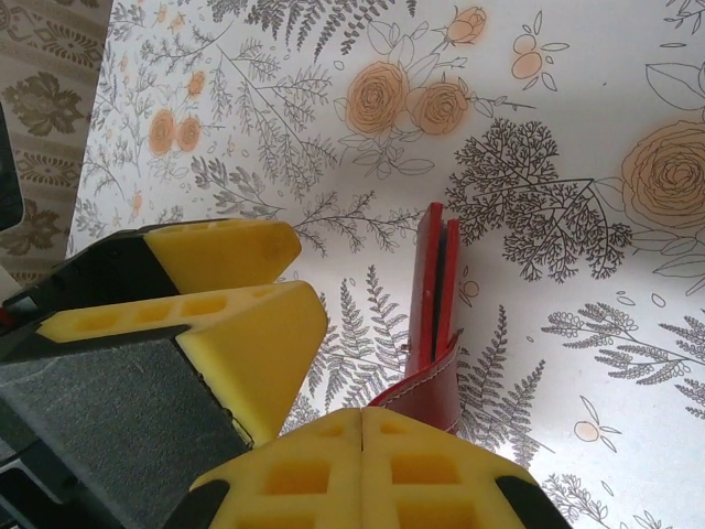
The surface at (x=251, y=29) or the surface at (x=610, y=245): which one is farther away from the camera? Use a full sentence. As for the surface at (x=251, y=29) and the surface at (x=610, y=245), the farther away is the surface at (x=251, y=29).
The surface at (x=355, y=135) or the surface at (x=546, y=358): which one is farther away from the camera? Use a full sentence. As for the surface at (x=355, y=135) and the surface at (x=546, y=358), the farther away is the surface at (x=355, y=135).
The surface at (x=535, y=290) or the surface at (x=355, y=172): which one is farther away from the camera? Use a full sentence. As for the surface at (x=535, y=290) and the surface at (x=355, y=172), the farther away is the surface at (x=355, y=172).
